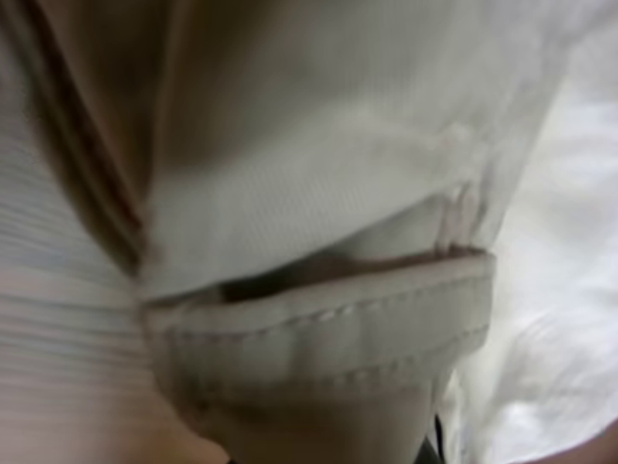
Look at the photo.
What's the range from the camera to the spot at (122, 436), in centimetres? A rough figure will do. 22
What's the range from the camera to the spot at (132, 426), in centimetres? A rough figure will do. 22
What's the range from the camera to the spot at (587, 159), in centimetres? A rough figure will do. 21
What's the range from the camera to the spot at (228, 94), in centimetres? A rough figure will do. 13
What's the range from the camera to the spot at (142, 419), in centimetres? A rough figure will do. 22
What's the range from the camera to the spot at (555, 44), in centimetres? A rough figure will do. 18
